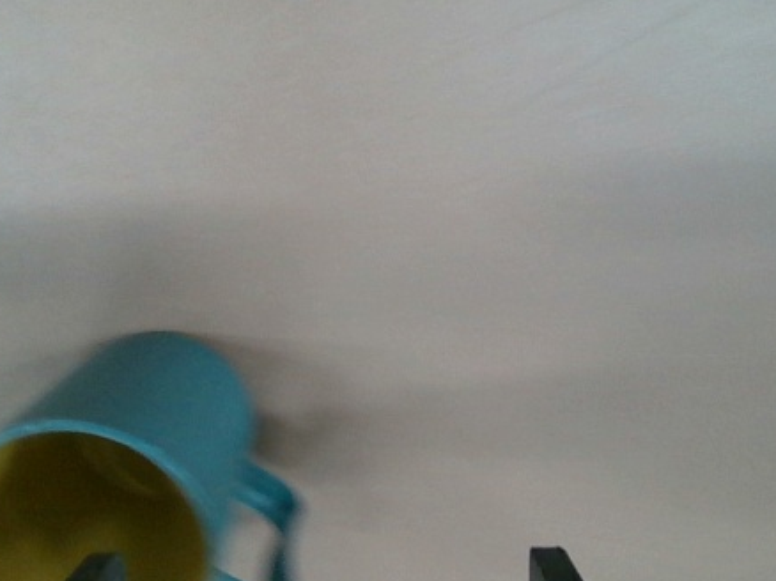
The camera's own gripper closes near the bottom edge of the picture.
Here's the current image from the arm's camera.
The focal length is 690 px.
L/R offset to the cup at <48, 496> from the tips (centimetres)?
Left 10.3 centimetres
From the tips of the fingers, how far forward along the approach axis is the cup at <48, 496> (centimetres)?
7.6 centimetres
